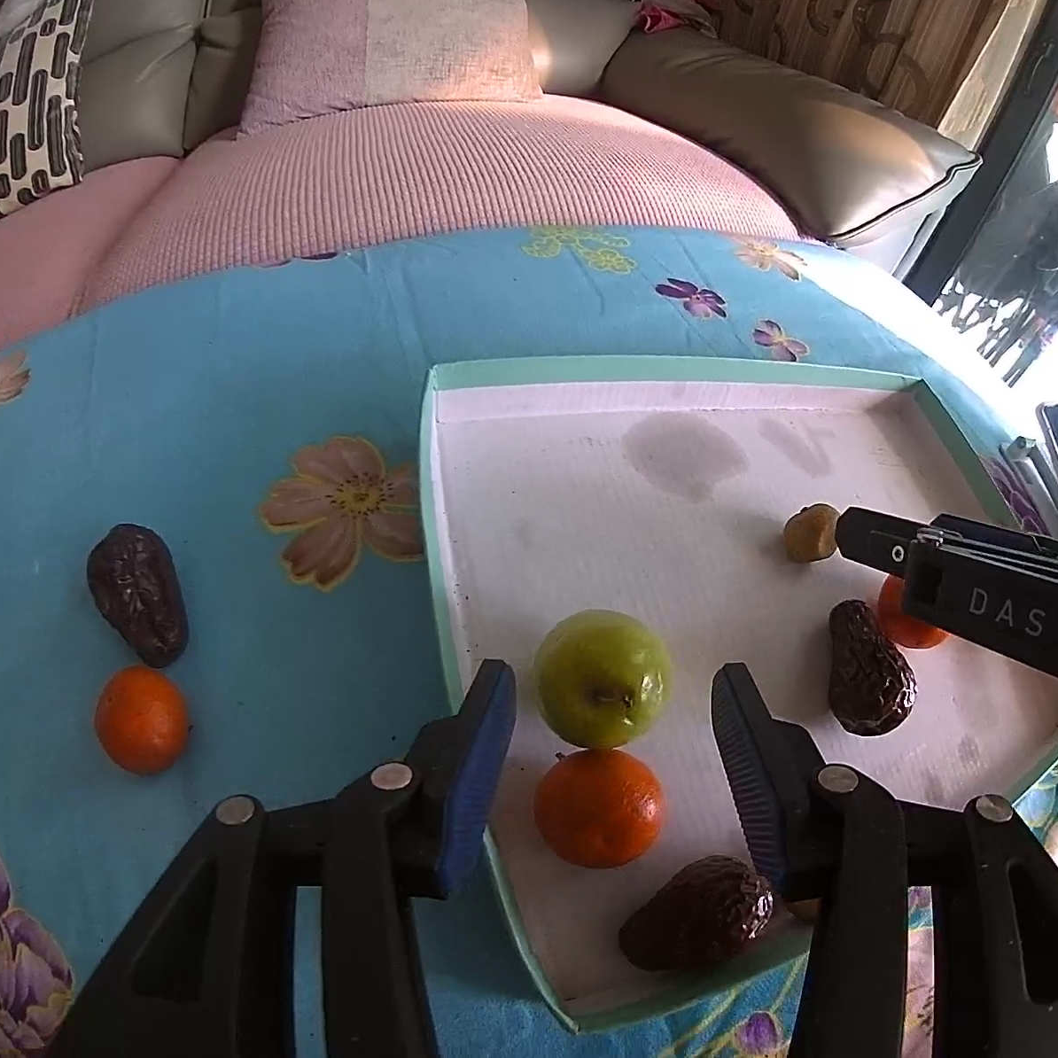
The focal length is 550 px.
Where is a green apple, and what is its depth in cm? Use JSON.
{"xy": [601, 667], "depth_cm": 12.7}
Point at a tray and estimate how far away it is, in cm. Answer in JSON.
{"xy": [641, 487], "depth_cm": 22.8}
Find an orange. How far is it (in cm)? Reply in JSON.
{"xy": [596, 804], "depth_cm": 12.9}
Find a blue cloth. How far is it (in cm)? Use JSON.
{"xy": [173, 412], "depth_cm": 19.7}
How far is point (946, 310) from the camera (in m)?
1.095
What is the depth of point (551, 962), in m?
0.124
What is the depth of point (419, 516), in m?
0.203
